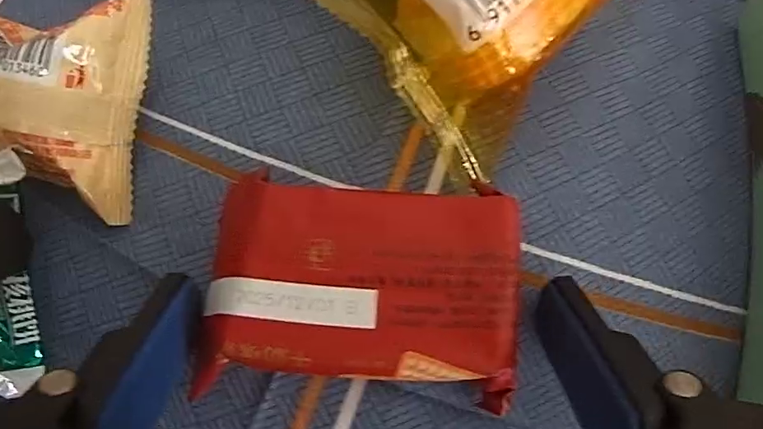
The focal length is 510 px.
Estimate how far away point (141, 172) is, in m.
0.139
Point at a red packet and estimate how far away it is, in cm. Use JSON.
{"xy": [357, 283], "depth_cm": 10.2}
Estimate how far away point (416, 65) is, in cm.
11.9
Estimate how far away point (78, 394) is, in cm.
6.6
